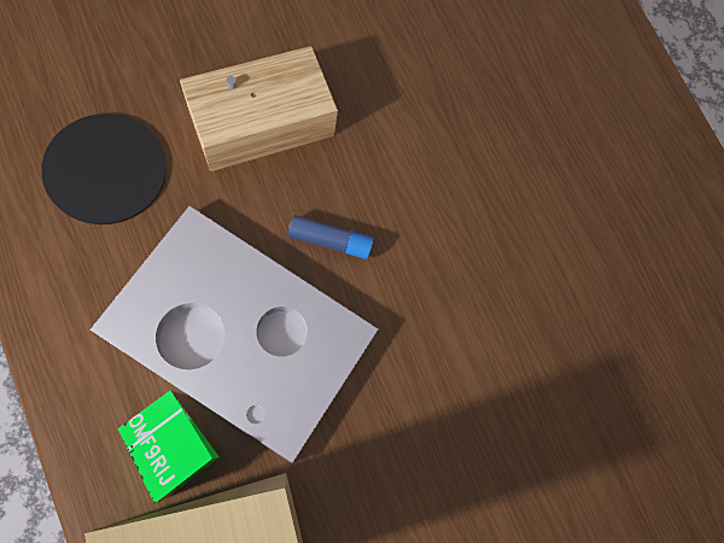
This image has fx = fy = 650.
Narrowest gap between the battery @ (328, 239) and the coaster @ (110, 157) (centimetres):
10.4
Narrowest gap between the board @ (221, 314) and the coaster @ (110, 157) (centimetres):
3.0
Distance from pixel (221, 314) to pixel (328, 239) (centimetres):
9.9
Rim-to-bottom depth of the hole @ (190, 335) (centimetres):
1.6
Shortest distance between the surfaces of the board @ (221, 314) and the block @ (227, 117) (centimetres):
3.8
